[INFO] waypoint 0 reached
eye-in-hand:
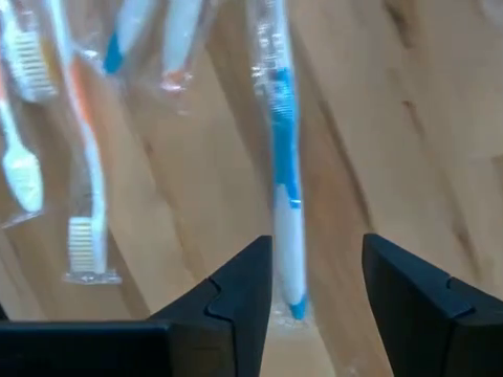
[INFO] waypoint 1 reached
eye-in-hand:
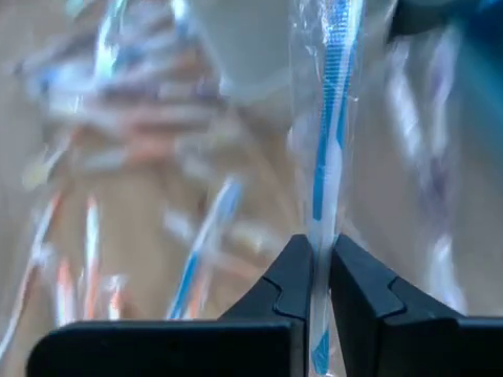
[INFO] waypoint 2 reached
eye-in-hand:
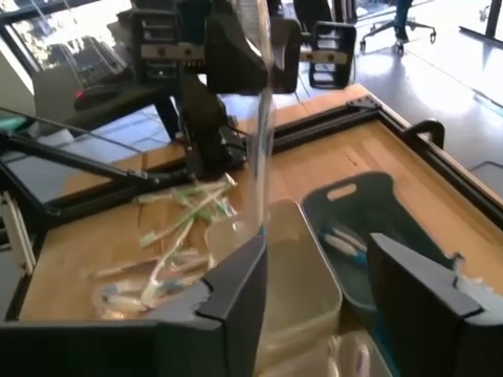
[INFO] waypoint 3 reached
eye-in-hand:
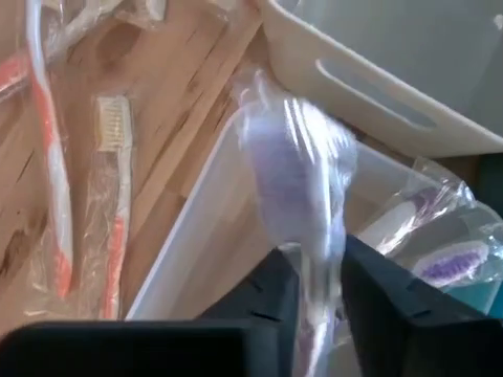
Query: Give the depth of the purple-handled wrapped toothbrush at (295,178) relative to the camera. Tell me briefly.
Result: Depth: 103 mm.
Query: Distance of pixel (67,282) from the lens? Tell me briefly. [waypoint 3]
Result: Its depth is about 192 mm.
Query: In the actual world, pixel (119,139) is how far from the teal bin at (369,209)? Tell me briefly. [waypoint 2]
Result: The distance is about 2574 mm.
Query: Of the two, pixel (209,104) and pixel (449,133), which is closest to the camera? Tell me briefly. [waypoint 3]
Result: That's pixel (449,133).
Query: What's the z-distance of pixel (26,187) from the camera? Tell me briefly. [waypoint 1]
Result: Roughly 377 mm from the viewpoint.
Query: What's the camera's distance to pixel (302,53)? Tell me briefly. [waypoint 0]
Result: Looks like 141 mm.
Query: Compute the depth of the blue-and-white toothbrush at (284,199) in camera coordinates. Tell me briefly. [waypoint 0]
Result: I'd estimate 152 mm.
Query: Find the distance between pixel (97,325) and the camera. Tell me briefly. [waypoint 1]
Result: That's 37 mm.
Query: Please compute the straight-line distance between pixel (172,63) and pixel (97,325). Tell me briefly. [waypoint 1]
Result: About 342 mm, straight-line.
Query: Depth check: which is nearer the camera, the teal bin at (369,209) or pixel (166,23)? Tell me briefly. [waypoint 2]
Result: Closer: pixel (166,23)
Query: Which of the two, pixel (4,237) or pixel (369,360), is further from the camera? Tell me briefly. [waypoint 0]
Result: That's pixel (4,237).
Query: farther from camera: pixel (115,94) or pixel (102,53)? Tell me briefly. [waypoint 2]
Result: Pixel (102,53) is the more distant one.
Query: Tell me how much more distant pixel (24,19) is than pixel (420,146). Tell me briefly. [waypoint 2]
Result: That's about 2565 mm.
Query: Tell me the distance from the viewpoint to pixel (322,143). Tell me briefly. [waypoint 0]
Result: 147 mm, roughly.
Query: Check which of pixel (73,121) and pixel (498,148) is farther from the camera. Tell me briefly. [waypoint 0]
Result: It would be pixel (73,121).
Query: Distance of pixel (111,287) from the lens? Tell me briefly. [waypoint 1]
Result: 313 mm.
